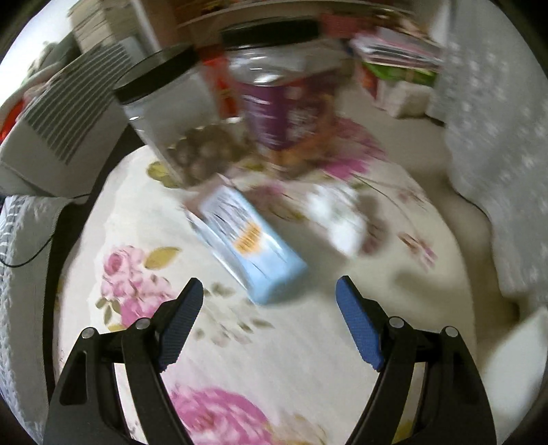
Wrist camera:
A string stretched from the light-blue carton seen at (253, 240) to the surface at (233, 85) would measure 14.5 cm.
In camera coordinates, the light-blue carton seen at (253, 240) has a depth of 17.0 cm.
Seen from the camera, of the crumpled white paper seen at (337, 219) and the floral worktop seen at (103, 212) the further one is the floral worktop.
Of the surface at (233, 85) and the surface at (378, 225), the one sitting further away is the surface at (378, 225).
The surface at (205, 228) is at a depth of 18.8 cm.
